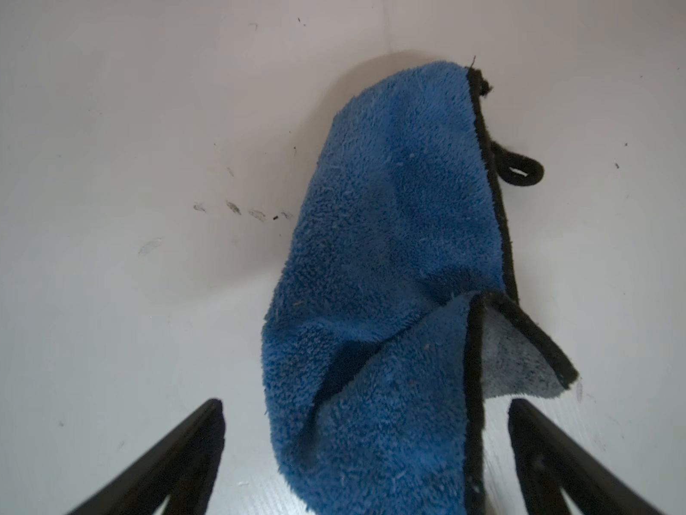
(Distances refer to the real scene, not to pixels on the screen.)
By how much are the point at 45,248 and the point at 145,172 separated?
2.68 inches

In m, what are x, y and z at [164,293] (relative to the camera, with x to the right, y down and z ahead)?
(-0.103, 0.019, 0.177)

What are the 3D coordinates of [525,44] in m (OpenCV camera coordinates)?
(0.122, -0.132, 0.180)

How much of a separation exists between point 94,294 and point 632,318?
0.33 metres

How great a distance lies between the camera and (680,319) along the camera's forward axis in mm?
169

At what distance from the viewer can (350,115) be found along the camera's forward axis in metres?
0.15

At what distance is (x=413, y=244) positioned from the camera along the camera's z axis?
0.471ft

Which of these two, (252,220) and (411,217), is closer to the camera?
(411,217)

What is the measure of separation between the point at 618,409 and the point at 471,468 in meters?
0.15

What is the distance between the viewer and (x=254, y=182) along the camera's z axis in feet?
0.59

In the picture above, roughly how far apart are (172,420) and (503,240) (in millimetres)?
205

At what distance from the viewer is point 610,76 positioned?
0.18 meters

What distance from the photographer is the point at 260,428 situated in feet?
0.57

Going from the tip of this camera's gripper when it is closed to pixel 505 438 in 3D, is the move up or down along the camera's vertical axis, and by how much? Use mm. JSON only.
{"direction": "down", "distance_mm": 53}

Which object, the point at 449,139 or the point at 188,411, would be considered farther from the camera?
the point at 188,411

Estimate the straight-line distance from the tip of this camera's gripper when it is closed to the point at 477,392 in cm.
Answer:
4.0

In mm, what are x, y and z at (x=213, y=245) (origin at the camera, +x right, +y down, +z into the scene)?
(-76, -7, 178)

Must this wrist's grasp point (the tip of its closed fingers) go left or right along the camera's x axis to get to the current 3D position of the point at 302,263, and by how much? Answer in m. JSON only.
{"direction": "left", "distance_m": 0.025}

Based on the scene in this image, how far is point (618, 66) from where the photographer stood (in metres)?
0.18

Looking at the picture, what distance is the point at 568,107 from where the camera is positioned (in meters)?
0.18

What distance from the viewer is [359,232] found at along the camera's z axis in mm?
134

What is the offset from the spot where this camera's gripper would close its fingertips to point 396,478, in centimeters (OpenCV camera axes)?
(1.2, 2.7, 1.1)

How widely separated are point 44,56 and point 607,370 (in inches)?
15.32

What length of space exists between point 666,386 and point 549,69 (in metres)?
0.20
